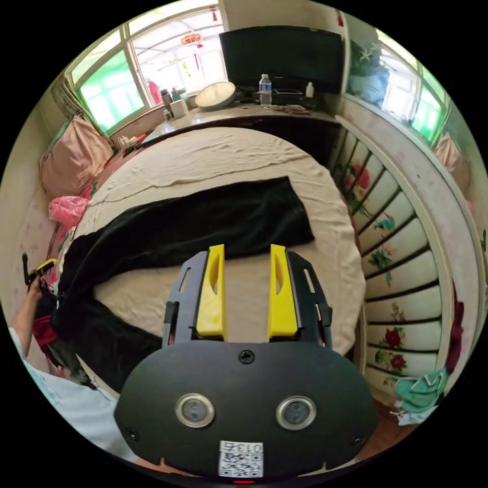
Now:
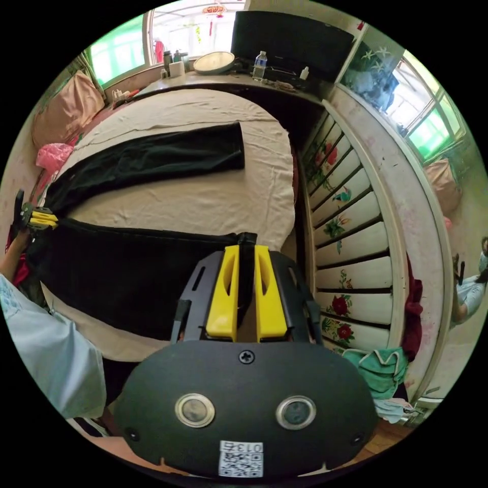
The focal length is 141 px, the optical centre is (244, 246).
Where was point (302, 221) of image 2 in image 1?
hidden
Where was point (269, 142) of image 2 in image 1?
[316, 189]
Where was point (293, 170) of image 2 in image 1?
[350, 221]
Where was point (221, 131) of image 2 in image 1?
[263, 185]
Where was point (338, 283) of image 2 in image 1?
[390, 317]
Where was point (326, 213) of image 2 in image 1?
[369, 242]
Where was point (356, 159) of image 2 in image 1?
[392, 181]
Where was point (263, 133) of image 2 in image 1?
[305, 177]
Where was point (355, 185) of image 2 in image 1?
[396, 211]
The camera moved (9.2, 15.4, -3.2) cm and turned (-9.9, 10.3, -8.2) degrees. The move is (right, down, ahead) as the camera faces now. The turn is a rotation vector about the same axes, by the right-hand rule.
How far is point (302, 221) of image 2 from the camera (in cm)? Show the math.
Match in image 1: hidden, so can't triangulate
Depth by eye ≈ 104.1 cm
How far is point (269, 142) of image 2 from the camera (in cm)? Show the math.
Match in image 1: (316, 189)
Lens distortion: too large to triangulate
Depth by eye ≈ 41.5 cm
